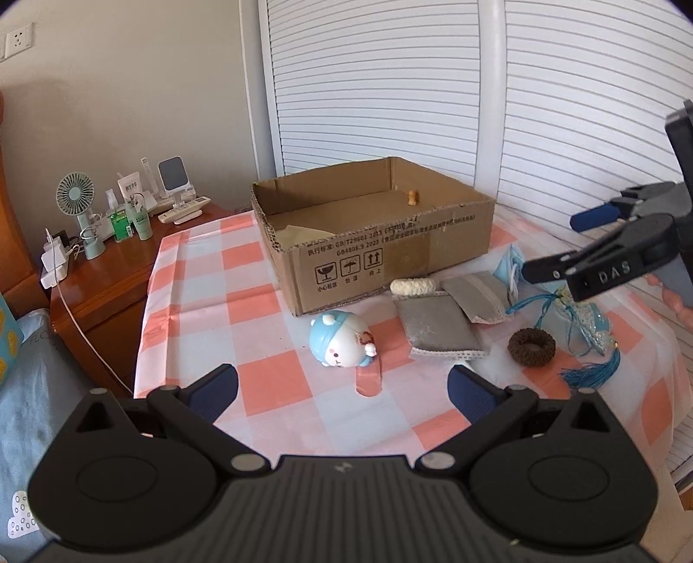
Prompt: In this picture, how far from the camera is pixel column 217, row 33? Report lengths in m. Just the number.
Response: 0.706

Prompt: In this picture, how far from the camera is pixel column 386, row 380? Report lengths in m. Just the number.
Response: 0.243

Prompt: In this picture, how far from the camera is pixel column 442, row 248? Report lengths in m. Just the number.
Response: 0.329

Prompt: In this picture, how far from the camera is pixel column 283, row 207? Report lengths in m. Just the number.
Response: 0.485

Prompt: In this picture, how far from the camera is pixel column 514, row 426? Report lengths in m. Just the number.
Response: 0.070

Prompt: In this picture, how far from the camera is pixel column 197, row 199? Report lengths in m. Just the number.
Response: 0.713

